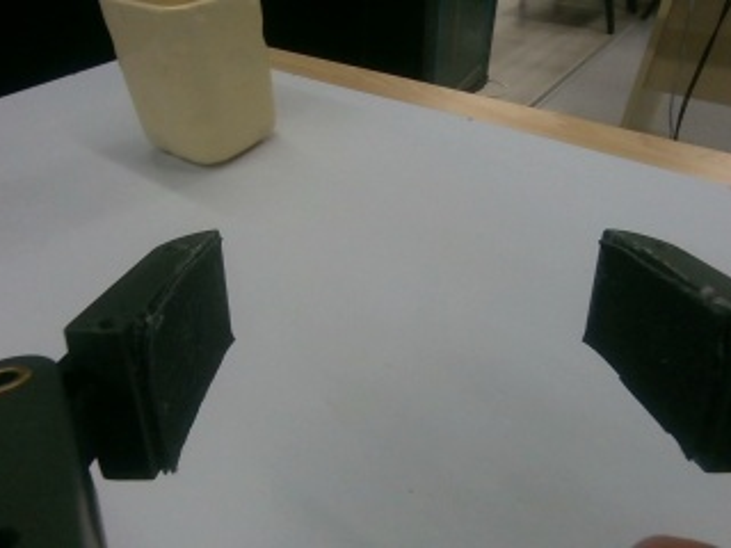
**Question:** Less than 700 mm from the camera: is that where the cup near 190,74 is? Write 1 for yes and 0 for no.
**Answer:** 1

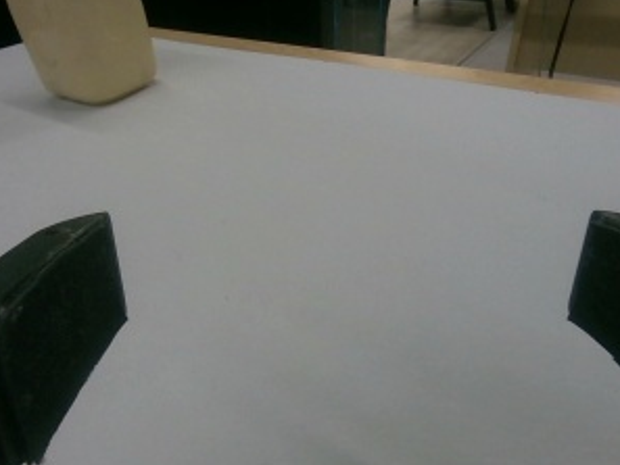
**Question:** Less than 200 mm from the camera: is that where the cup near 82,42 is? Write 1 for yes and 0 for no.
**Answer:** 0

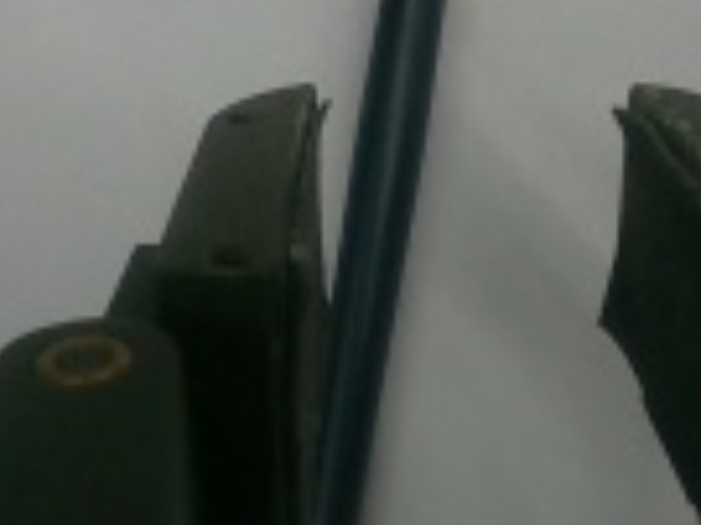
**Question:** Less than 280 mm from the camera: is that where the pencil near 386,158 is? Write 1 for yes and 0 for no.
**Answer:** 1

